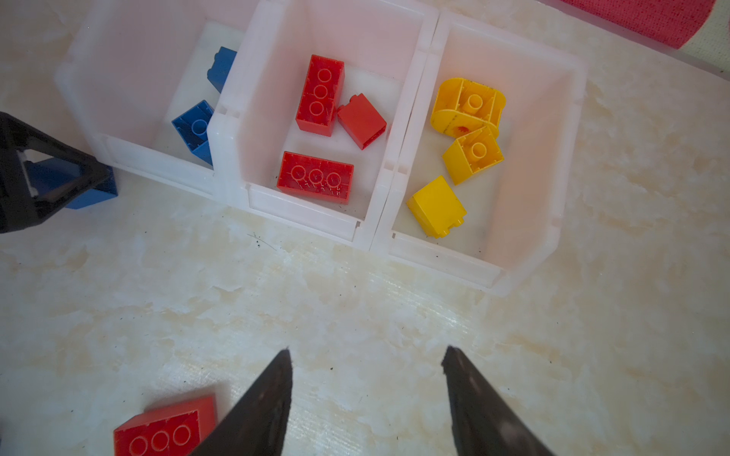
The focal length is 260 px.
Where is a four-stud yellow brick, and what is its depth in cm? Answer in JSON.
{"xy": [472, 154], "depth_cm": 21.8}
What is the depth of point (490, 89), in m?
0.225
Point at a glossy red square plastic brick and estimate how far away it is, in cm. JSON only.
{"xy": [318, 178], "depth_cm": 23.6}
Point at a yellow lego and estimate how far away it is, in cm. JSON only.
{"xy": [434, 205], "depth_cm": 21.9}
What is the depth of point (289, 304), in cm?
23.6
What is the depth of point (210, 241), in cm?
24.1
